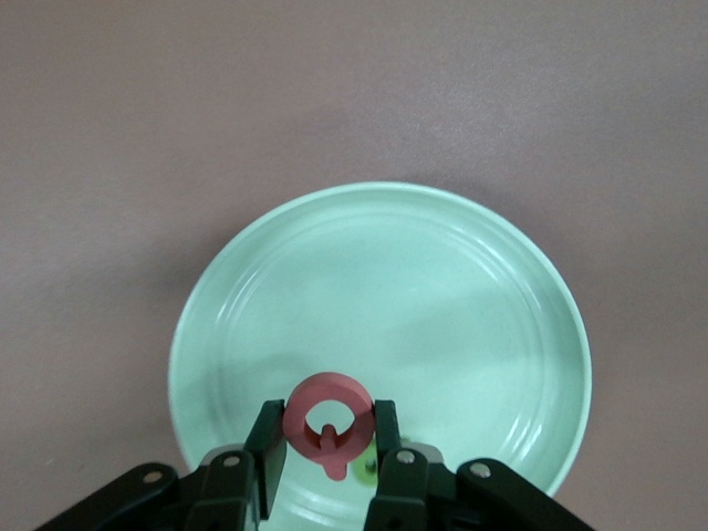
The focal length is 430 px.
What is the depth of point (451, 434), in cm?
22.3
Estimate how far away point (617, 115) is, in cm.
20.0
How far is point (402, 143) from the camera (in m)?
0.205
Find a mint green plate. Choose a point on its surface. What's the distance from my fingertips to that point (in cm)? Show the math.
Where the fingertips would meet: at (328, 423), depth ~ 16.4 cm
Mint green plate: at (399, 287), depth ~ 21.2 cm
Ahead = object depth - fingertip depth = 21.2 - 16.4 = 4.8 cm
Right of the fingertips ~ 3.2 cm
Down from the fingertips ~ -5.0 cm
Straight-line distance = sqrt(ahead**2 + right**2 + down**2) = sqrt(4.8**2 + 3.2**2 + (-5.0)**2) = 7.6 cm
